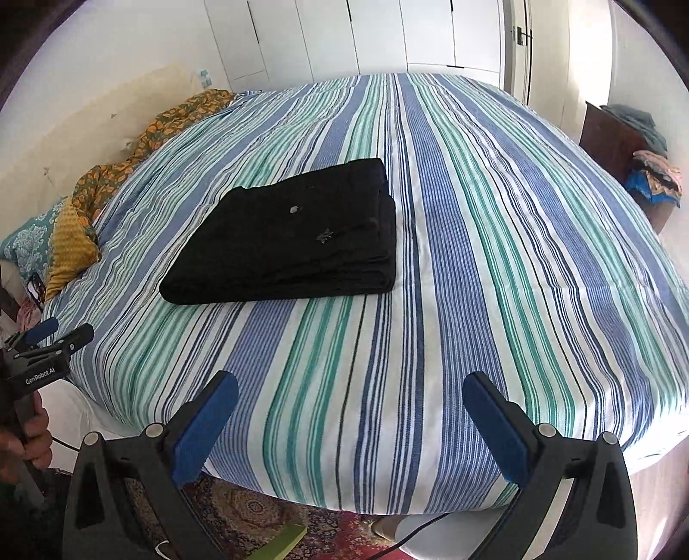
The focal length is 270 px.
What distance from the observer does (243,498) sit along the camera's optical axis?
524 mm

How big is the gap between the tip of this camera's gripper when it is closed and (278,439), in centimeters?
11.3

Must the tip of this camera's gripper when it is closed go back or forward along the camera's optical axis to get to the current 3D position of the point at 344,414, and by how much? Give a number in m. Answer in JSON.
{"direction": "forward", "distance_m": 0.060}

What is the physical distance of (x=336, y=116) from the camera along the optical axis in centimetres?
67.0

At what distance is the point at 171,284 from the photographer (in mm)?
308

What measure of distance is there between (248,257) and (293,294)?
73mm

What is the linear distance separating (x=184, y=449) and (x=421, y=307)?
234mm

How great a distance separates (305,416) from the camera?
0.194 metres

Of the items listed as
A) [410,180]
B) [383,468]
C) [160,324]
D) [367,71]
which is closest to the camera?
[383,468]

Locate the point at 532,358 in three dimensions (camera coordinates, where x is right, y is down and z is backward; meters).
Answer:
(0.170, 0.058, -0.198)

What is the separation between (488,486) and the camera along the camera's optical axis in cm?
15.3

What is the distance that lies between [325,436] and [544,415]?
7.25 inches

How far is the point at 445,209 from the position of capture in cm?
34.7

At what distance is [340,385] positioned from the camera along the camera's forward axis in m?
0.210

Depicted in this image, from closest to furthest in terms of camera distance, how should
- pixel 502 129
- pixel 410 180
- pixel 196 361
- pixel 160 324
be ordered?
pixel 196 361
pixel 160 324
pixel 410 180
pixel 502 129

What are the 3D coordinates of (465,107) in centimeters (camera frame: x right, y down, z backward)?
(37.6, -60.6, -63.3)

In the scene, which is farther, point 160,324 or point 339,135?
point 339,135

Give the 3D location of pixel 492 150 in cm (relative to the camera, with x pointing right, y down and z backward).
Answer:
(30.4, -30.8, -43.7)

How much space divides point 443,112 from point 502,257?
0.592m

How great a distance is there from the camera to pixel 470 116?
0.578 meters

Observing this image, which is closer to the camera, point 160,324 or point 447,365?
point 447,365

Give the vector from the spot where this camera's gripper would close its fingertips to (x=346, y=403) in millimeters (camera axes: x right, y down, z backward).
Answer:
(-3, 47, -67)

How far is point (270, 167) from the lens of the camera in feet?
1.694

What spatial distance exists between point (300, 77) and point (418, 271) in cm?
234.8

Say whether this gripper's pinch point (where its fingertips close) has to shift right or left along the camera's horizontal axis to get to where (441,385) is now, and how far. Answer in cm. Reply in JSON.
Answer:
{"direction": "right", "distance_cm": 7.2}

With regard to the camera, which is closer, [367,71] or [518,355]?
[518,355]

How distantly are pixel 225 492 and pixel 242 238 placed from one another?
0.693 m
